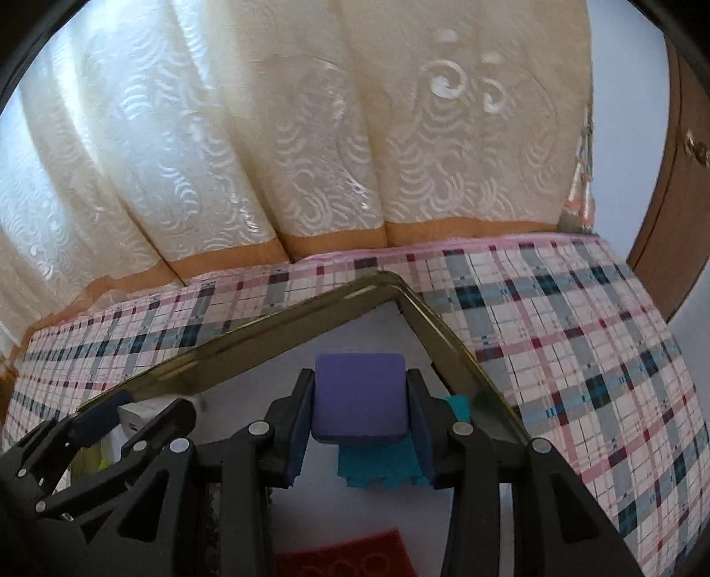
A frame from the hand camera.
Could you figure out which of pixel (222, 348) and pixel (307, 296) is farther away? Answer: Pixel (307, 296)
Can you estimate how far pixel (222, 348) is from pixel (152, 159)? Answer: 0.165 meters
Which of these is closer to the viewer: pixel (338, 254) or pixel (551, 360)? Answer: Pixel (551, 360)
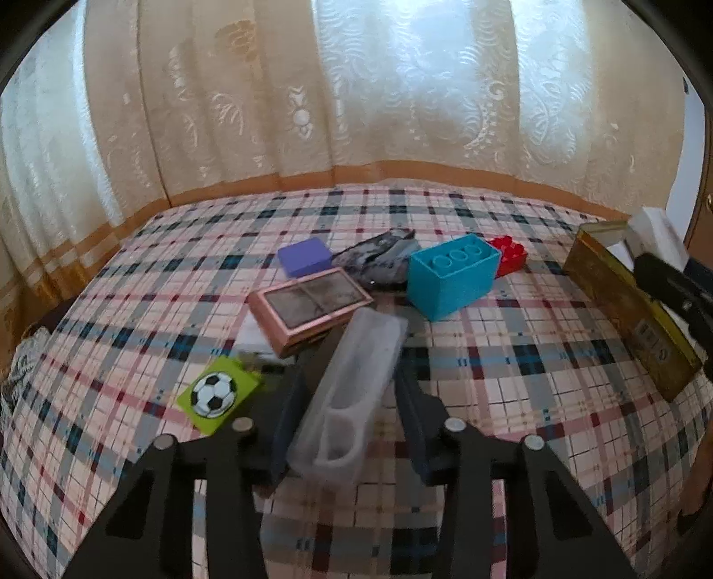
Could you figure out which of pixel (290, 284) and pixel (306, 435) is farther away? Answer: Pixel (290, 284)
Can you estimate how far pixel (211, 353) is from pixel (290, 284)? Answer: 0.066 meters
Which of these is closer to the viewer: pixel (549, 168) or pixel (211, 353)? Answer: Pixel (211, 353)
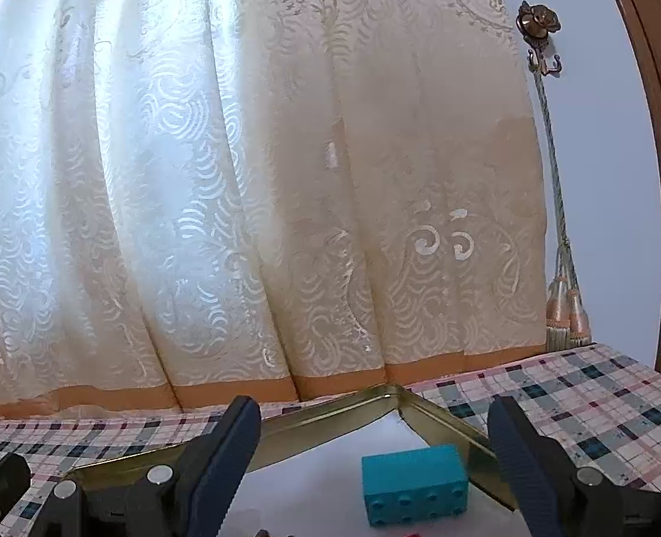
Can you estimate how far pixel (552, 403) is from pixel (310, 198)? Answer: 0.295 meters
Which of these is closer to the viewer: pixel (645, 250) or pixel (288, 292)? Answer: Pixel (288, 292)
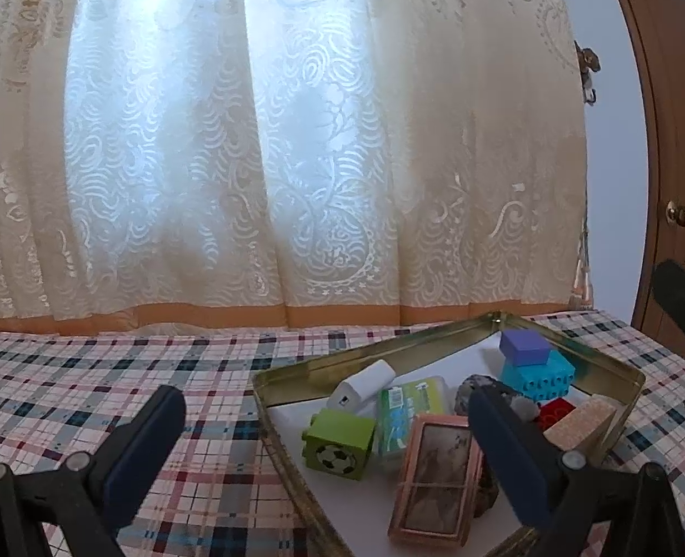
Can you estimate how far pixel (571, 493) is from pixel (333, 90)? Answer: 0.374 meters
